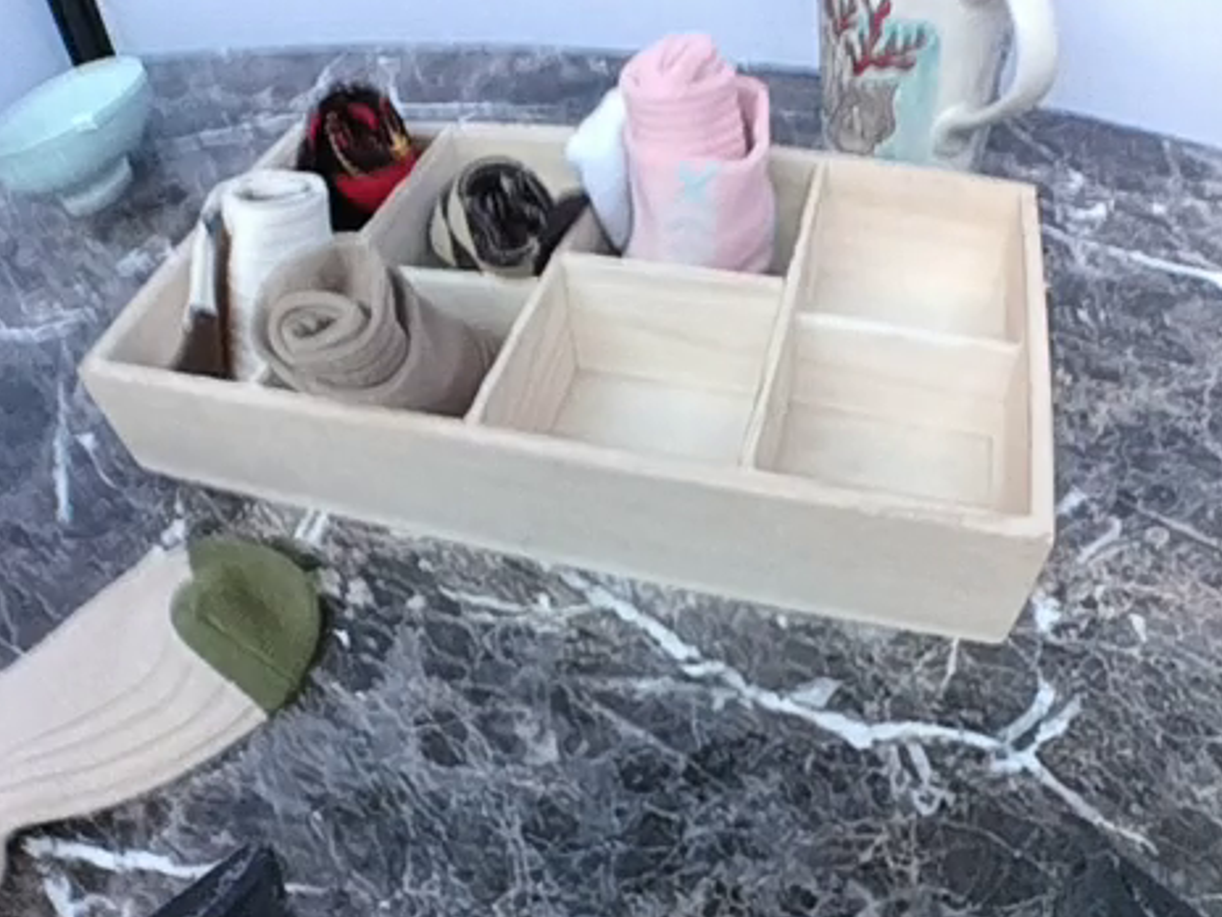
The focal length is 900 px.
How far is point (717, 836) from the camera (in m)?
0.216
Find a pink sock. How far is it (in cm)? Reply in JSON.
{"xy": [696, 127], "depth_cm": 25.0}
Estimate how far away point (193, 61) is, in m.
0.568
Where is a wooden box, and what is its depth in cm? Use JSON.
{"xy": [815, 436], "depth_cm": 28.7}
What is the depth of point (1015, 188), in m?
0.298
